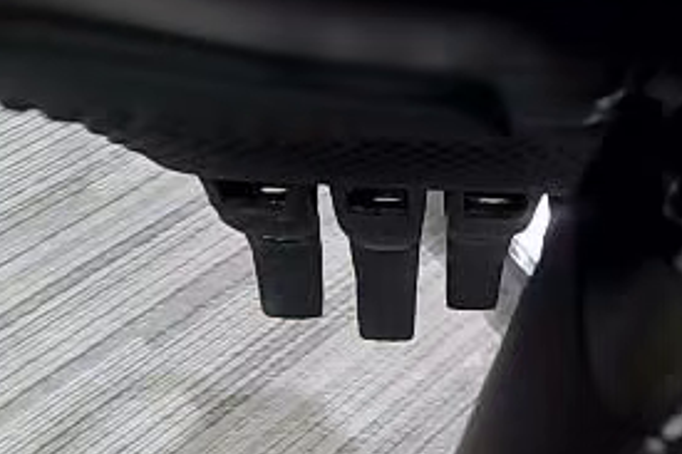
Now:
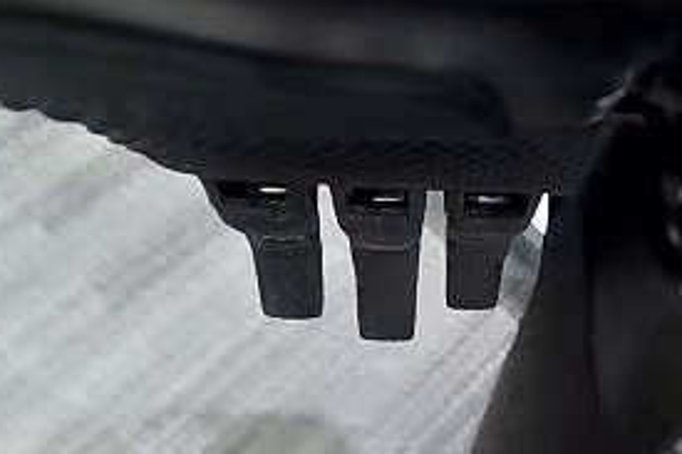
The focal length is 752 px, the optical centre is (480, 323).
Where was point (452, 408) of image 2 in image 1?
out of view
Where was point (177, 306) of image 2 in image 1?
[260, 424]
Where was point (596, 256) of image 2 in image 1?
on the gripper
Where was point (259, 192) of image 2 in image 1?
on the gripper
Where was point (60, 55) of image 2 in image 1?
on the gripper
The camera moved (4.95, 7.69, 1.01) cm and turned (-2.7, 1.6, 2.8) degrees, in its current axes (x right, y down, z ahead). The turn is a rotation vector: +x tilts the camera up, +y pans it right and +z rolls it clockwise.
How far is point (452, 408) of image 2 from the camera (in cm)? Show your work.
Same point in image 1: out of view, so can't triangulate
Depth by eye ~ 66.2 cm
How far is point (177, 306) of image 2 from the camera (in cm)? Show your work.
Same point in image 1: (260, 424)
Lens distortion: small
Corrected for the turn = (260, 424) rotated by (2.7, -1.6, -2.8) degrees = (243, 400)
Disparity in y = 400 - 306 = 94 px
Pixels from centre = 400 - 323 = 77 px
Depth = (focal length * move down - pixels from centre * move ahead) / disparity = (752 * 7.69 - 77 * 1.01) / 94 = (5782.88 - 77.77) / 94 = 5705.11 / 94 = 60.7 cm
